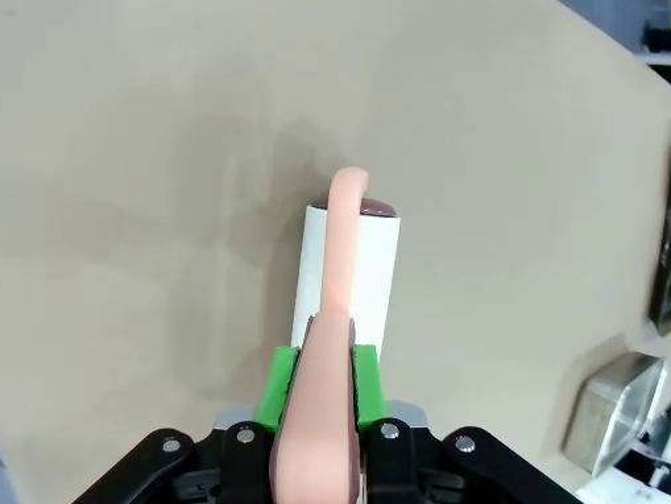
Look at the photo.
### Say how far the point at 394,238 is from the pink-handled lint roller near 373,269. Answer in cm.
1.7 centimeters

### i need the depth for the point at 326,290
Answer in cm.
17.7 centimeters

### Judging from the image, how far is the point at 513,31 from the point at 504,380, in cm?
27.4 centimeters

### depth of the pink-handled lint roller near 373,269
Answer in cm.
20.9 centimeters

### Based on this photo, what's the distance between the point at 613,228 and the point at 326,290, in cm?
40.2 centimeters

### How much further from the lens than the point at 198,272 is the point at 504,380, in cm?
16.6 centimeters

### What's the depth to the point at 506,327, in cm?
35.9 centimeters

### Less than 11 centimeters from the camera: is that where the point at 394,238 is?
no

